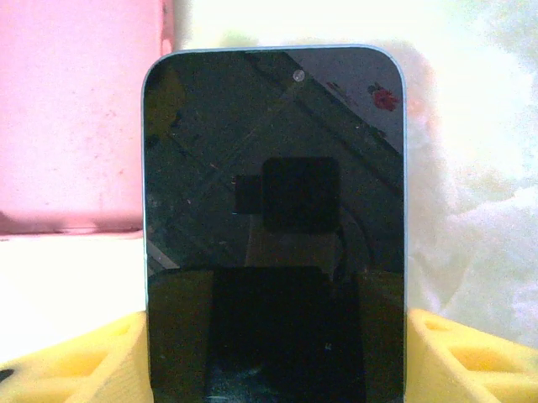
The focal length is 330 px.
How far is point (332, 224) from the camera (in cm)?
8.5
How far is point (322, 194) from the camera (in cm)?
8.6
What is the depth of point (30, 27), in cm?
11.3
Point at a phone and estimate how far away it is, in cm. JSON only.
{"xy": [273, 146], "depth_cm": 8.6}
